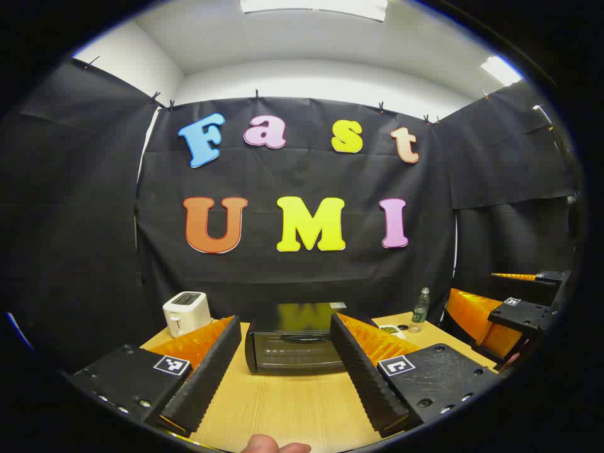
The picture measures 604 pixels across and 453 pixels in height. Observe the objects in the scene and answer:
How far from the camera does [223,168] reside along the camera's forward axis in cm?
89.6

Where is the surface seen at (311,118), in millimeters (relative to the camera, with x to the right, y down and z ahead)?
(62, -677, 962)

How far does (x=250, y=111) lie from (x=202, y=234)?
0.802 metres

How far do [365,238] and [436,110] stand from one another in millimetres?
1385

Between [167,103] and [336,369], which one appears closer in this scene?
[336,369]

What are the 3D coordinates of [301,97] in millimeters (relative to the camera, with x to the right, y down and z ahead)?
(8, -860, 955)

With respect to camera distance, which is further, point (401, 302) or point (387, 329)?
point (401, 302)

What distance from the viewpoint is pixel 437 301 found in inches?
36.82

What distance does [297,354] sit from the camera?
40.2cm

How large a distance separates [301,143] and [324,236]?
0.552m

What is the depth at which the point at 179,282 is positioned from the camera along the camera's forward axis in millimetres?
773

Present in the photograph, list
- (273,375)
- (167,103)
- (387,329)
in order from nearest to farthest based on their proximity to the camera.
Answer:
(273,375), (387,329), (167,103)

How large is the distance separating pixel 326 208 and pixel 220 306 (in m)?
0.736

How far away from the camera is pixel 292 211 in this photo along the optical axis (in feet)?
3.075

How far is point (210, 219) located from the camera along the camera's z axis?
87.3 centimetres

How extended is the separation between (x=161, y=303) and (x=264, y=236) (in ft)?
2.175

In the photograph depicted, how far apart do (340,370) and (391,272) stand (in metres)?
0.670

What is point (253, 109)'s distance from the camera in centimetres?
92.6

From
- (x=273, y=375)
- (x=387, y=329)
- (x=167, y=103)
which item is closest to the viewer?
(x=273, y=375)

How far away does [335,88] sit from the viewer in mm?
990

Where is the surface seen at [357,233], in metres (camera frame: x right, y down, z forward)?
(0.271, 0.040, 0.962)

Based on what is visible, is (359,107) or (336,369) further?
(359,107)

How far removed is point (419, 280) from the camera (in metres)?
0.943
